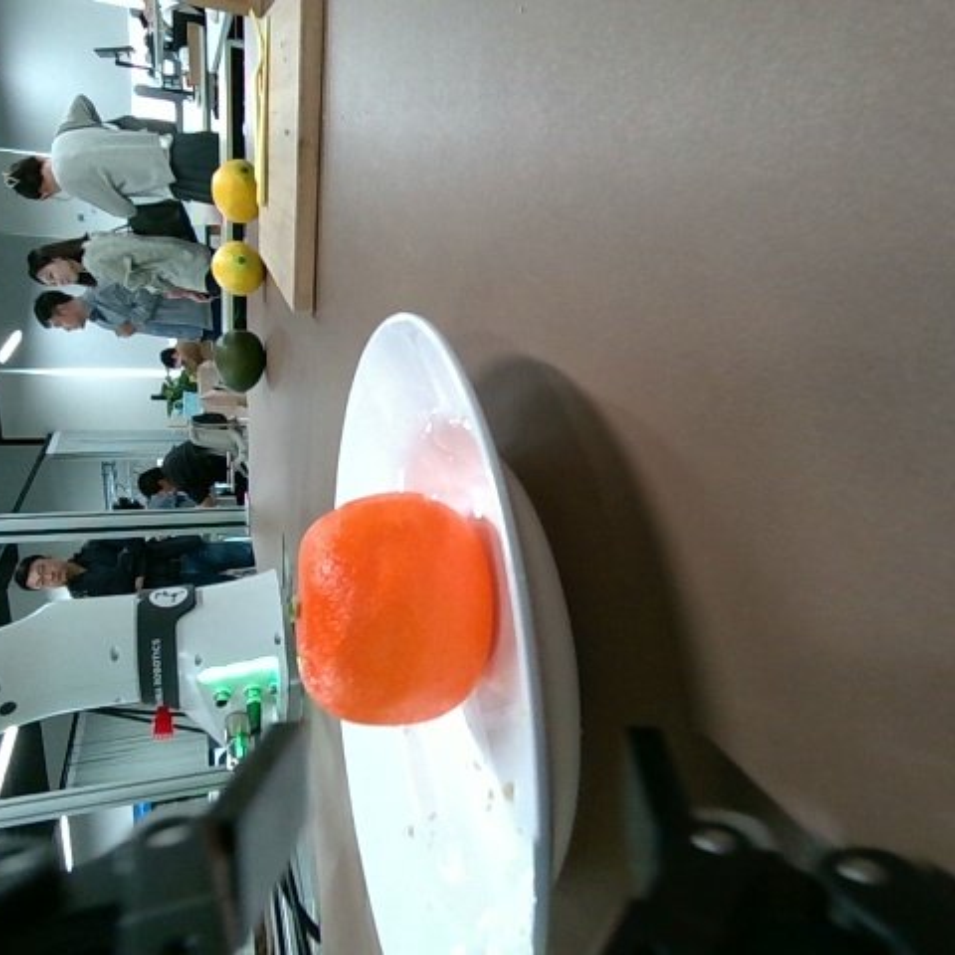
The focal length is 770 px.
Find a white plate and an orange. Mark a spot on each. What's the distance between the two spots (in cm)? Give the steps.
White plate: at (462, 796), depth ≈ 25.8 cm
Orange: at (396, 621), depth ≈ 21.5 cm
Difference across the image ≈ 6.9 cm
Depth difference = 25.8 - 21.5 = 4.3 cm
Distance = √(difference across the image² + depth difference²) = √(6.9² + 4.3²) = 8.1 cm
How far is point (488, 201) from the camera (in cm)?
24.9
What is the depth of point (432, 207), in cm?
30.8
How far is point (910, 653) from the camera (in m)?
0.107
